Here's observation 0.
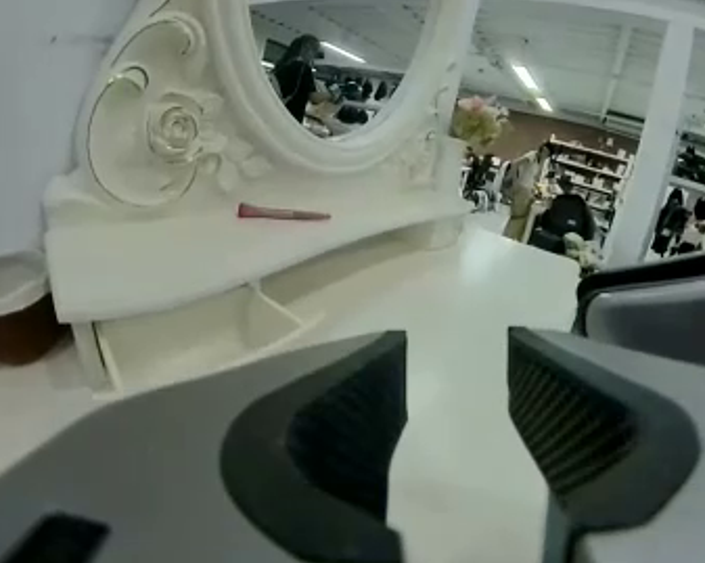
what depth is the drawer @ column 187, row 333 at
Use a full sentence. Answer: Seen from the camera, the drawer @ column 187, row 333 lies at a depth of 29.0 cm.
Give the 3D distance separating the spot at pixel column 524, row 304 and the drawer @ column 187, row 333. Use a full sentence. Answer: The 3D distance between the spot at pixel column 524, row 304 and the drawer @ column 187, row 333 comes to 48.3 cm.
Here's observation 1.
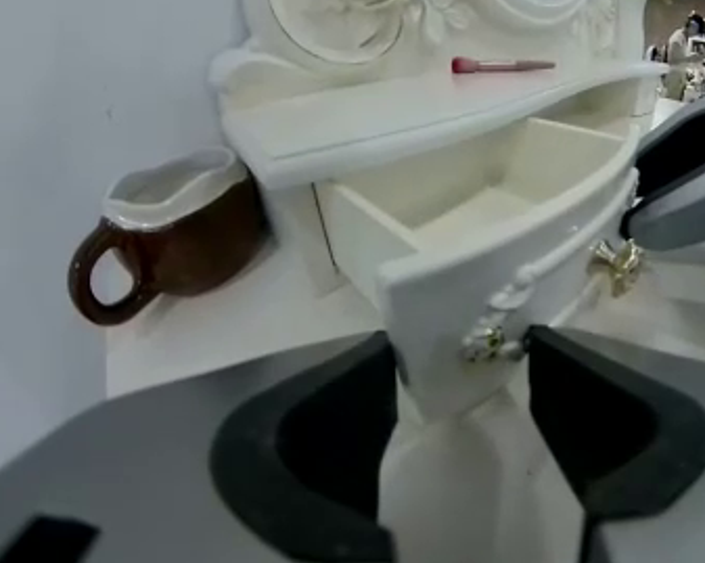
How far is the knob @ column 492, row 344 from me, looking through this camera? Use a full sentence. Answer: From the lens, the knob @ column 492, row 344 is about 9.2 cm away.
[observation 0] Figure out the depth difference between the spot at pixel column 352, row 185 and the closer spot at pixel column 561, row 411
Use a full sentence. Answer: The extra depth of the spot at pixel column 352, row 185 over the spot at pixel column 561, row 411 is 46.7 cm.
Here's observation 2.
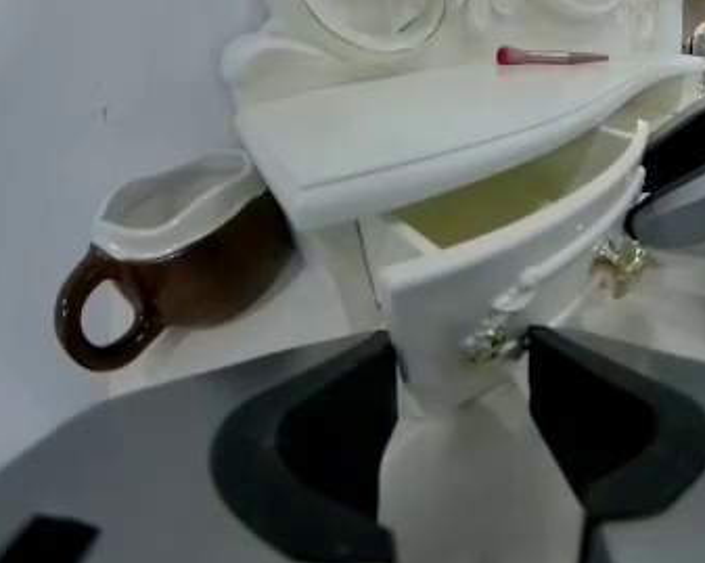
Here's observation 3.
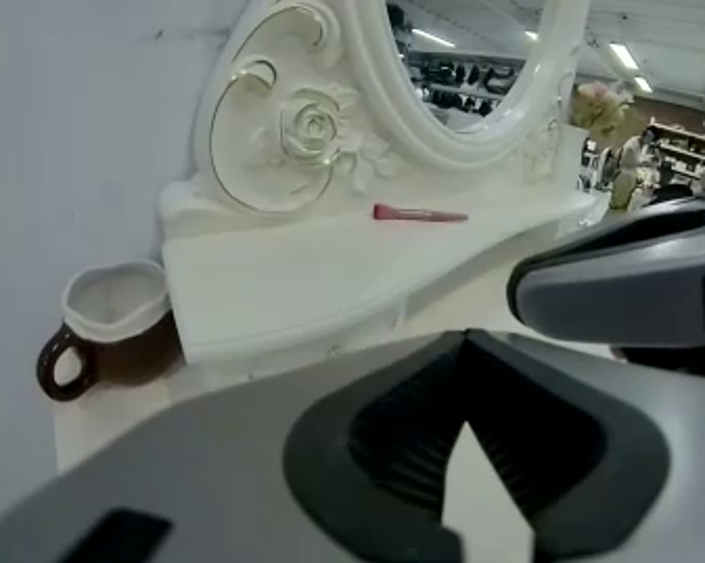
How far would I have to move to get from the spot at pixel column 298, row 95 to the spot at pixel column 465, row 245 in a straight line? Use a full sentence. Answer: A straight line from the spot at pixel column 298, row 95 to the spot at pixel column 465, row 245 would be 20.9 cm long.
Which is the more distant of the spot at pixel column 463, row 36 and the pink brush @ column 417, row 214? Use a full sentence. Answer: Of the spot at pixel column 463, row 36 and the pink brush @ column 417, row 214, the one with the larger depth is the spot at pixel column 463, row 36.
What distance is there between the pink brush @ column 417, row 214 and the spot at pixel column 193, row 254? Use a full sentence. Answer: The segment joining the pink brush @ column 417, row 214 and the spot at pixel column 193, row 254 has a length of 22.0 cm.
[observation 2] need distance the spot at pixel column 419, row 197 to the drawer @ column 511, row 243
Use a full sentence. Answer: Taking depth into account, the spot at pixel column 419, row 197 and the drawer @ column 511, row 243 are 2.8 cm apart.
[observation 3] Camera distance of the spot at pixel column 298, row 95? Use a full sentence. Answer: The z-distance from the camera to the spot at pixel column 298, row 95 is 23.4 cm.
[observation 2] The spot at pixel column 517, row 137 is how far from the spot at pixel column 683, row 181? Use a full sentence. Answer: The Euclidean distance from the spot at pixel column 683, row 181 to the spot at pixel column 517, row 137 measures 9.5 cm.
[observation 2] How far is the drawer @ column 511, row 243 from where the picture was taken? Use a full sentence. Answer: Along the camera's viewing axis, the drawer @ column 511, row 243 is 7.3 cm out.
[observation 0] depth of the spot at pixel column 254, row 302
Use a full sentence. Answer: The spot at pixel column 254, row 302 appears at a camera distance of 32.5 cm.
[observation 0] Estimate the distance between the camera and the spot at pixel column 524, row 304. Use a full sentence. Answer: The spot at pixel column 524, row 304 appears at a camera distance of 50.3 cm.
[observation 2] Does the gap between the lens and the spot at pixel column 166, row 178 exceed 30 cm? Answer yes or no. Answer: no
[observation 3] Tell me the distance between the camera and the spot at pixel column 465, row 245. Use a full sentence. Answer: From where the picture was taken, the spot at pixel column 465, row 245 is about 30.0 cm away.
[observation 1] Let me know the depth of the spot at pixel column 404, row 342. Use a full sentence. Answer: The spot at pixel column 404, row 342 appears at a camera distance of 8.7 cm.
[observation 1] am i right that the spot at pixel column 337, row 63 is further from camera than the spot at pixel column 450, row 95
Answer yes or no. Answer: yes
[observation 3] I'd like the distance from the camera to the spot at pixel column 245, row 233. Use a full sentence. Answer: The depth of the spot at pixel column 245, row 233 is 28.3 cm.
